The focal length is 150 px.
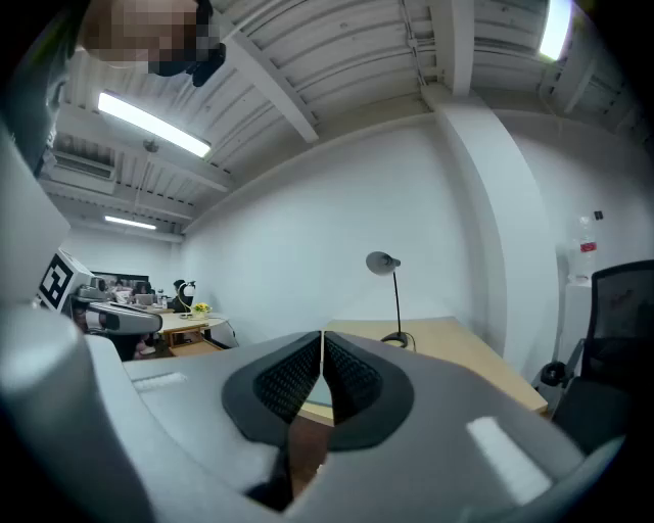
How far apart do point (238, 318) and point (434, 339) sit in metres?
1.926

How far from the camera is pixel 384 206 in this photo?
1128 mm

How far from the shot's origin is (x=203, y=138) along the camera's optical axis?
4.198ft

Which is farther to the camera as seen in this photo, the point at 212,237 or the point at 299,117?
the point at 212,237

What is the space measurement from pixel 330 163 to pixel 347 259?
37.42 inches

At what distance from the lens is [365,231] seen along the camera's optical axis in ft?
3.840

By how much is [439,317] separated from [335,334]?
3.804 feet

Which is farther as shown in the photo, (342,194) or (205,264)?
(205,264)

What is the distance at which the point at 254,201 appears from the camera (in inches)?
67.63

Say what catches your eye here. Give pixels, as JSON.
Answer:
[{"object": "tray", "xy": [318, 389]}]

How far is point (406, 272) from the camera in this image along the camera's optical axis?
1.019 metres

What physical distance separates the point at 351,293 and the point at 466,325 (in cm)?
85.6

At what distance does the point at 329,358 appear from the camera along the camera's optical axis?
0.095 meters

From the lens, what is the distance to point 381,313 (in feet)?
3.477

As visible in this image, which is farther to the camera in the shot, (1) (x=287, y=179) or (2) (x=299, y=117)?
(1) (x=287, y=179)

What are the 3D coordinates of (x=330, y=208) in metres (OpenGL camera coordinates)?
(0.018, 0.429, -1.310)

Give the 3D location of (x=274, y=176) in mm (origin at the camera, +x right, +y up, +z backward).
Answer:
(-637, 964, -1640)

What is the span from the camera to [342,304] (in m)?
1.180
